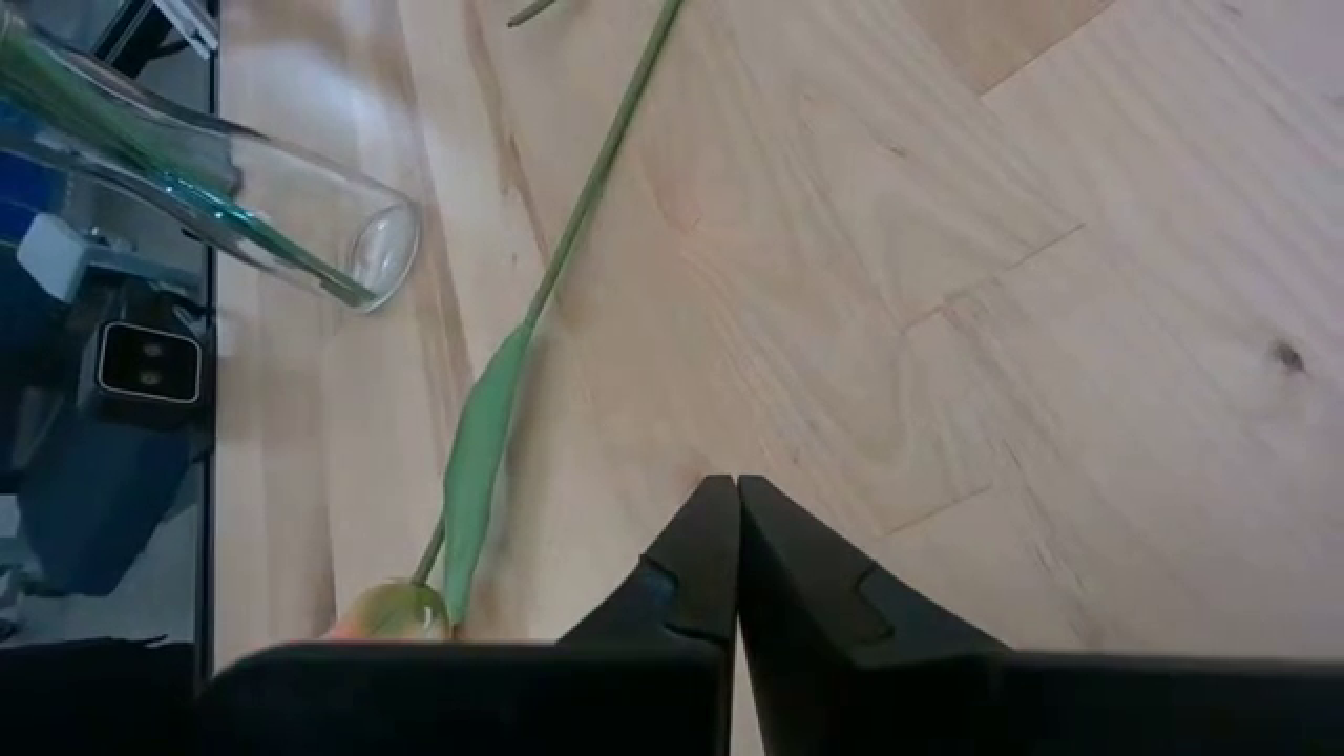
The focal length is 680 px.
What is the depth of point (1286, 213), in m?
0.138
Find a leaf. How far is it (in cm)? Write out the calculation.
Pixel: (488, 412)
Endpoints: (445, 594), (502, 342)
Apparent size = √((502 − 445)² + (594 − 342)²) = 258 px
Real size ≈ 8.8 cm
Depth = focal length × real size / apparent size = 680 × 8.8 / 258 = 23.2 cm
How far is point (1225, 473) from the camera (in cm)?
13.2
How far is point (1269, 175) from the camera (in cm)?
14.1
